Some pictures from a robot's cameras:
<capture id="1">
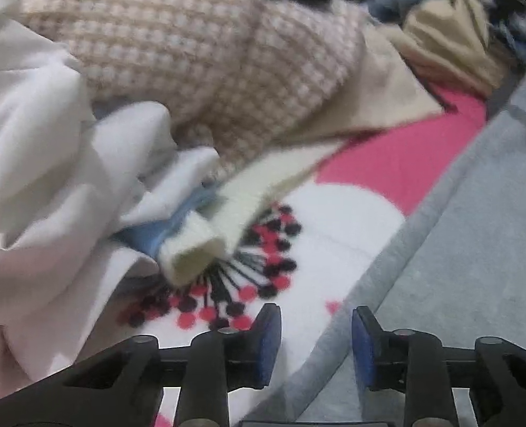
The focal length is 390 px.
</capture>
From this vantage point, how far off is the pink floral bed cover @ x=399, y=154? 29cm
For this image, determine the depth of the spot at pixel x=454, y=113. 33cm
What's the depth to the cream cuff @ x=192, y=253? 20cm
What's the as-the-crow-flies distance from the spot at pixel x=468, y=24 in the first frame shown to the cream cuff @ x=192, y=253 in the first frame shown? 34cm
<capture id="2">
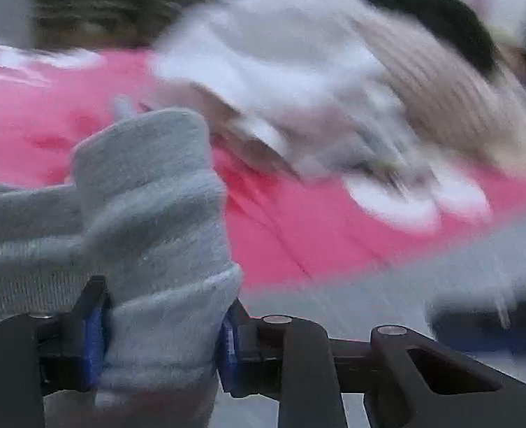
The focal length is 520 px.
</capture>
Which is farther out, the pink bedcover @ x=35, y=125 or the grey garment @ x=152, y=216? the pink bedcover
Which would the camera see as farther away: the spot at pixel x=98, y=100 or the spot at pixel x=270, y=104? the spot at pixel x=98, y=100
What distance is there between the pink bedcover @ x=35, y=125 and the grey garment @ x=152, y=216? 52cm
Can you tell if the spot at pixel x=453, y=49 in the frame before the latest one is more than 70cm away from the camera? no
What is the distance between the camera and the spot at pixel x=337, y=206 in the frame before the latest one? 25cm
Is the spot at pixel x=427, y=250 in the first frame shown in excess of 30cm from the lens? no
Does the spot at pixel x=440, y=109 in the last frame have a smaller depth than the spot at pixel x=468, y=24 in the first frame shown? no
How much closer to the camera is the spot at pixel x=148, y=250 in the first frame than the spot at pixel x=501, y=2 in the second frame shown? 158cm
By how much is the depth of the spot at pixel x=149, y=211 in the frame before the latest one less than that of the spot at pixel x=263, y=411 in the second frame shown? 7cm
